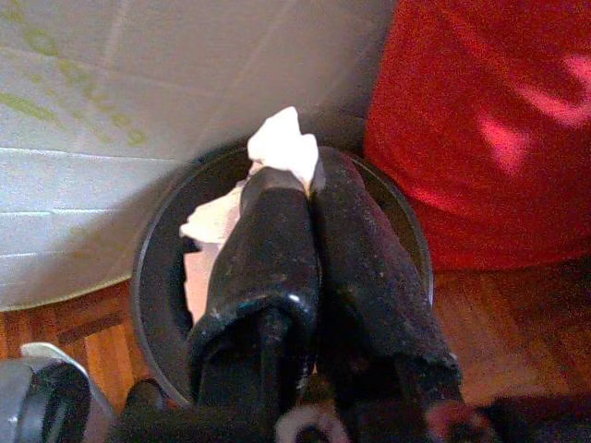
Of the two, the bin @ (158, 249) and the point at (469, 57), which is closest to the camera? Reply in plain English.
Looking at the bin @ (158, 249) and the point at (469, 57), the camera sits closer to the point at (469, 57).
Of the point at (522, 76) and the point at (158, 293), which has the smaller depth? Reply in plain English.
Between the point at (522, 76) and the point at (158, 293), the lens is nearest to the point at (522, 76).
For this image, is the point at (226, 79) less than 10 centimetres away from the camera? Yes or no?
No.
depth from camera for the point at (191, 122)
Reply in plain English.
The point at (191, 122) lies at roughly 31.3 centimetres from the camera.
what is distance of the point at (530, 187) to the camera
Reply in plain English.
The scene depth at the point at (530, 187) is 27.6 centimetres.
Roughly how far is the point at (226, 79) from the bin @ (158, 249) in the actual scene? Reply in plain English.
The point at (226, 79) and the bin @ (158, 249) are 19.0 centimetres apart.
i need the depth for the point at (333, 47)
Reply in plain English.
The camera is separated from the point at (333, 47) by 29.0 centimetres.
